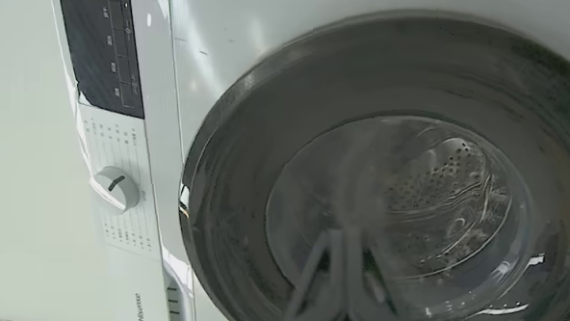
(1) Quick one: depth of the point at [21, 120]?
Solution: Approx. 1082mm
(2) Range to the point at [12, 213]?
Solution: Approx. 1222mm
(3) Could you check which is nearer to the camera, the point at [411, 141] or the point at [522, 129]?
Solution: The point at [522, 129]
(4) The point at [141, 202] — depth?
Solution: Approx. 578mm
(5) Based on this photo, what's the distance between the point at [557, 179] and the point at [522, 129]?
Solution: Approx. 66mm
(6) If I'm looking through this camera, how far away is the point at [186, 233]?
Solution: Approx. 532mm
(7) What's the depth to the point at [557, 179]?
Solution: Approx. 434mm
